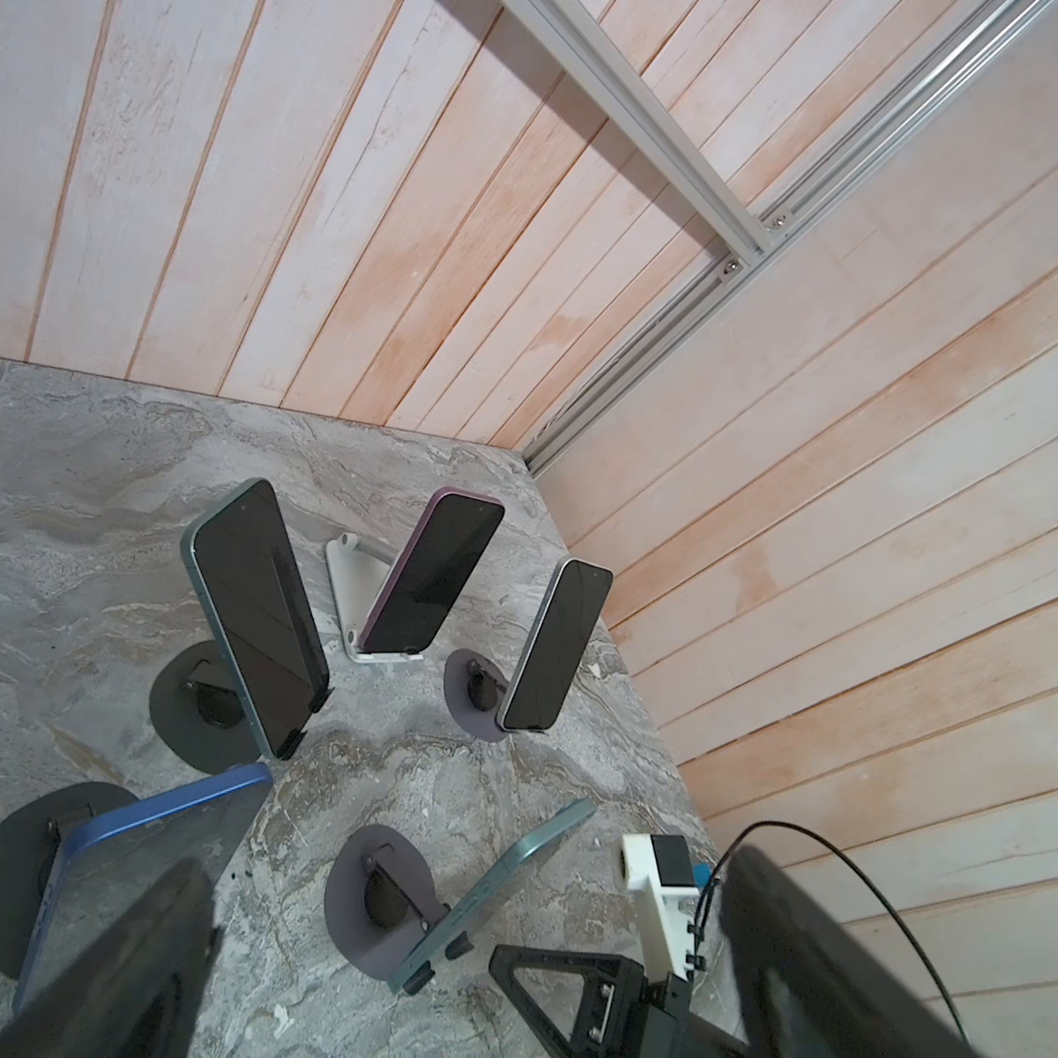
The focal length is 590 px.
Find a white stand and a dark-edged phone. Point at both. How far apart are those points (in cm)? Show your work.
White stand: pixel (357, 567), depth: about 52.8 cm
Dark-edged phone: pixel (440, 556), depth: about 45.7 cm
Offset across the image: about 7.7 cm
Depth offset = 52.8 - 45.7 = 7.1 cm
Straight-line distance = sqrt(offset across the image^2 + depth offset^2) = sqrt(7.7^2 + 7.1^2) = 10.5 cm
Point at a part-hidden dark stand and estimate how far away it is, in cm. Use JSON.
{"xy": [17, 853], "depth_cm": 29.4}
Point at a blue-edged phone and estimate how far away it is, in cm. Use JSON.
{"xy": [193, 821], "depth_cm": 21.1}
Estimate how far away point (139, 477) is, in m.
0.45
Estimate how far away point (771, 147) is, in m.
0.60
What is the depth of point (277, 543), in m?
0.34
